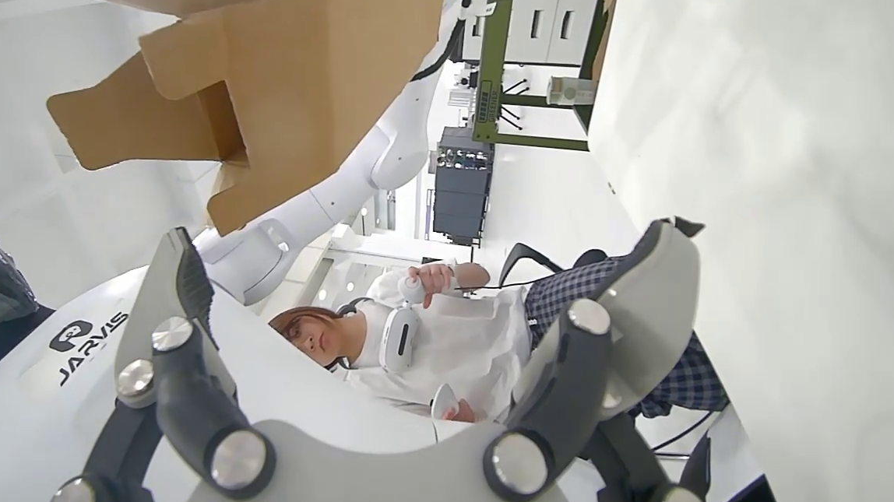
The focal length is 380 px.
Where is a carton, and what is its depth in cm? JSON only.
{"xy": [269, 78], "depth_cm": 13.2}
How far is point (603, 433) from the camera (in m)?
0.08
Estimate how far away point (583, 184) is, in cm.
227.1
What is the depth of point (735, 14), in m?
0.26
